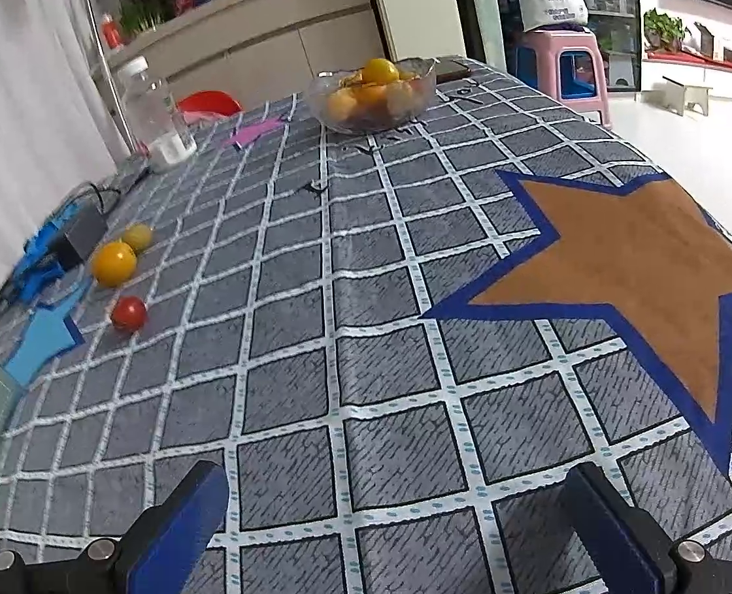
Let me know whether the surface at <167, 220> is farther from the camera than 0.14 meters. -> Yes
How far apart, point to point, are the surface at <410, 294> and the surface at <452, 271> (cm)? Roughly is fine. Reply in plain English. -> Going straight from the surface at <410, 294> to the surface at <452, 271> covers 2 centimeters.
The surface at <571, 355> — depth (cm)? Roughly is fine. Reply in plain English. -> The surface at <571, 355> lies at roughly 13 centimeters from the camera.
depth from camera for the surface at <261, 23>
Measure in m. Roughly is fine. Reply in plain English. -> The surface at <261, 23> is at a depth of 1.22 meters.
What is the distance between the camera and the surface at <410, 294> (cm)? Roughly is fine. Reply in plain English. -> The distance from the camera to the surface at <410, 294> is 18 centimeters.
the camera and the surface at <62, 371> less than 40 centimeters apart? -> Yes
